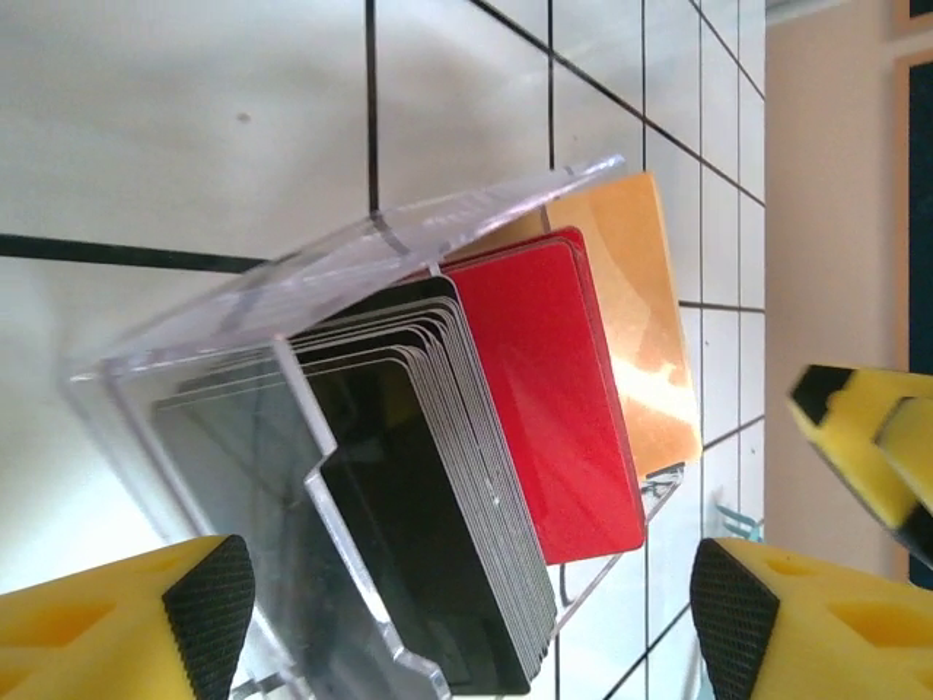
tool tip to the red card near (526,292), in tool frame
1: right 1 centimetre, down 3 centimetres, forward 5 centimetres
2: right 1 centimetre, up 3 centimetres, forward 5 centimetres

2: right 1 centimetre, up 3 centimetres, forward 5 centimetres

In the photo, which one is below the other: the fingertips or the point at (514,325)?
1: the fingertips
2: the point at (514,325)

1: the fingertips

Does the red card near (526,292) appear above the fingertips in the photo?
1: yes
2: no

1: yes

